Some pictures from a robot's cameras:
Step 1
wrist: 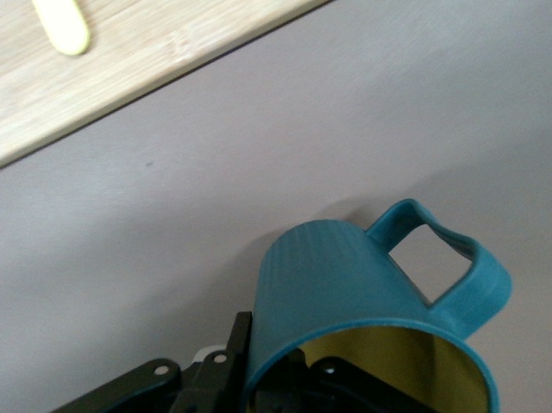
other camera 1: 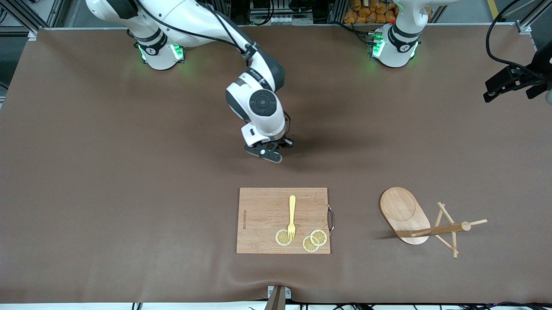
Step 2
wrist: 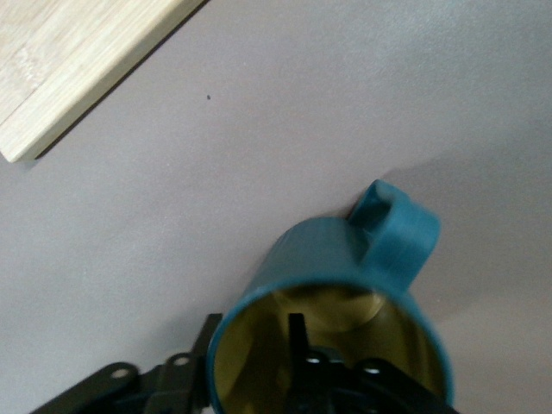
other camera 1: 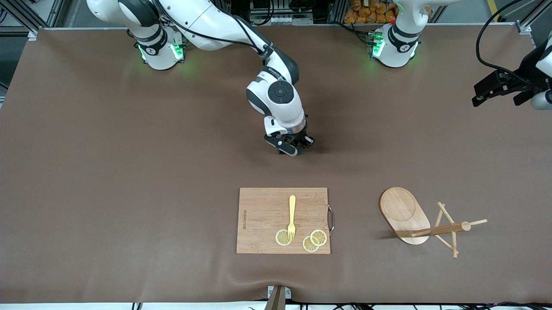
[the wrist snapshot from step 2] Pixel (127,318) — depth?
23.2 cm
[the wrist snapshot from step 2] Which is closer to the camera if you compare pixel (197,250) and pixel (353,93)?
pixel (353,93)
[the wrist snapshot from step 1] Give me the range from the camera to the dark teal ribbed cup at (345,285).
11.8 cm
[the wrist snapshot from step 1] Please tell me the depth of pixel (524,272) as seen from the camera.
22.4 cm
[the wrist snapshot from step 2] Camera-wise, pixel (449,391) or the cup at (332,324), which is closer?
pixel (449,391)
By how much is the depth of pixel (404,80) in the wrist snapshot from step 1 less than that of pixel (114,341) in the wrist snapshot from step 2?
3.4 cm
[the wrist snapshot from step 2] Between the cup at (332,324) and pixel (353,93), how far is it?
12.9 cm
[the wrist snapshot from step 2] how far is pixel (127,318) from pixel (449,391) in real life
20.1 cm
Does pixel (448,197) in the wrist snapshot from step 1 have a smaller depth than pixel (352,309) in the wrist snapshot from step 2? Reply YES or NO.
NO
